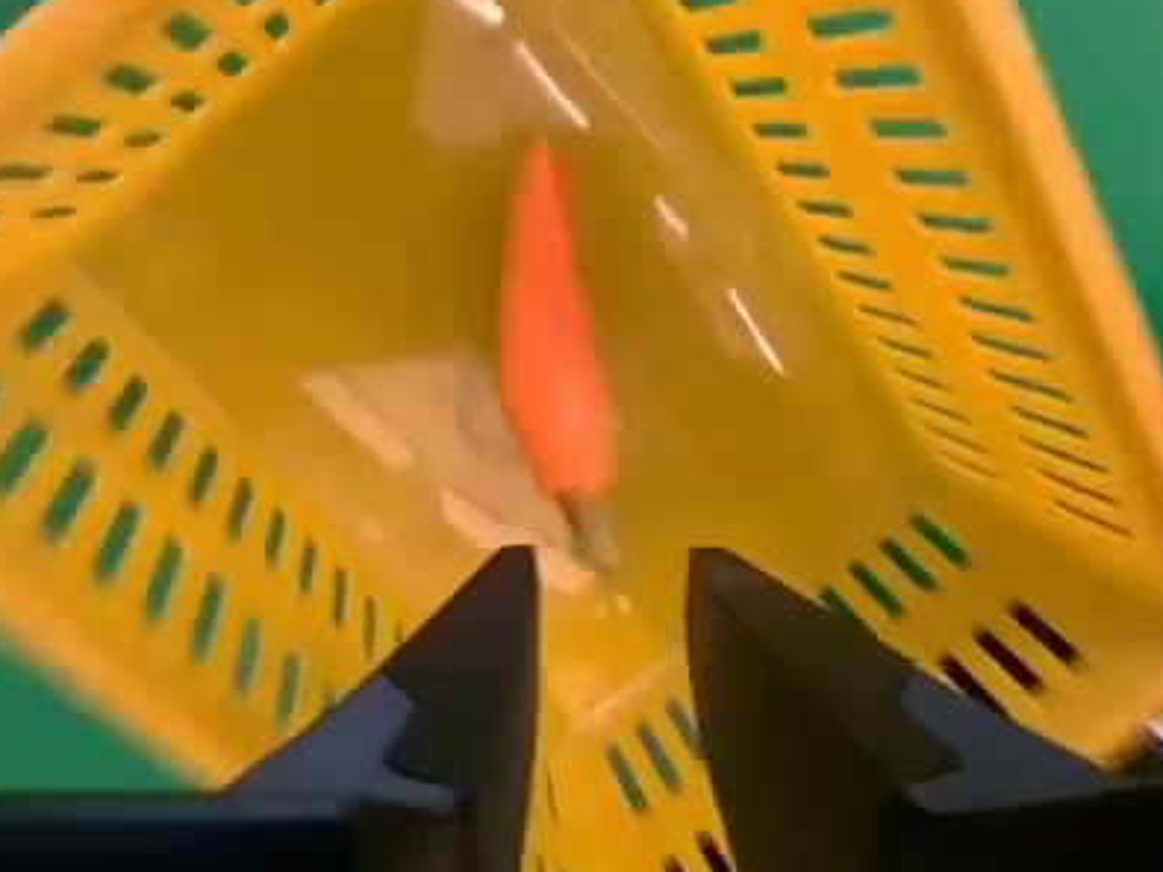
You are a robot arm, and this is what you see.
How much distance separates the camera from the small orange carrot-like stick? I need it in cm. Round it. 15 cm
Q: distance between the yellow basket at <92, 349> and the small orange carrot-like stick at <557, 402>? I need it in cm. Round it. 7 cm
What depth would a depth sensor at the camera report for the yellow basket? I need it in cm. Round it. 13 cm
